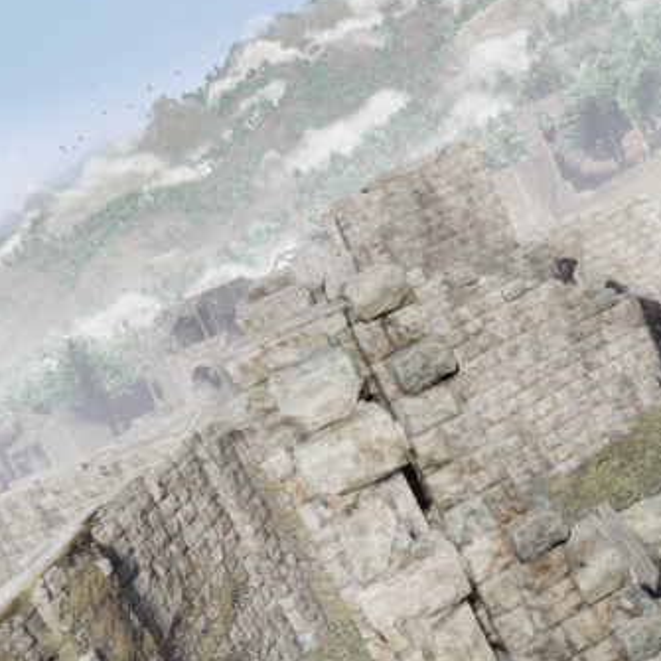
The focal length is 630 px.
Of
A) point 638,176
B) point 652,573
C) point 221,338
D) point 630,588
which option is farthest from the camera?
point 221,338

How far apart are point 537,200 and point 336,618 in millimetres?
41038

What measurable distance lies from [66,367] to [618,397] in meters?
75.1

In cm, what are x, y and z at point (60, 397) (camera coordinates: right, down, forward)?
(-3137, 764, 8164)

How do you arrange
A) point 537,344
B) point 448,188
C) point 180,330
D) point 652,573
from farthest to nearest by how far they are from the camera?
point 180,330
point 448,188
point 537,344
point 652,573

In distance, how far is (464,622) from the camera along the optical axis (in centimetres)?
471

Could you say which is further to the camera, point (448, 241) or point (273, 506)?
point (448, 241)

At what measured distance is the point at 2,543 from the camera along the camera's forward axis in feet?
66.7

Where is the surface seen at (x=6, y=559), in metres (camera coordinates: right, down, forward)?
(-9.15, 6.55, 20.46)

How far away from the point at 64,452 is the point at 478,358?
80198mm

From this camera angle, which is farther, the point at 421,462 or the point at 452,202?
the point at 452,202

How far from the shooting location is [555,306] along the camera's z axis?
1671 cm

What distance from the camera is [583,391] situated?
17.0 meters

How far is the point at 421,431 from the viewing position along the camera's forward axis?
7.10 meters

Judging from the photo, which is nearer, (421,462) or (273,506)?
(421,462)

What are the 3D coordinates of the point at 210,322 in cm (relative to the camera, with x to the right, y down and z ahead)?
(-1404, -122, 8011)

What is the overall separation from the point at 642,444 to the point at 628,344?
9.39ft

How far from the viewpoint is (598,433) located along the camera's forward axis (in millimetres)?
17150

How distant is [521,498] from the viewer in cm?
727

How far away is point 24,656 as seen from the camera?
11.3 metres

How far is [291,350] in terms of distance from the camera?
21.4ft

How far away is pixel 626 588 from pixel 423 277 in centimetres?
958

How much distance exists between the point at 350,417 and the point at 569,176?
7487cm
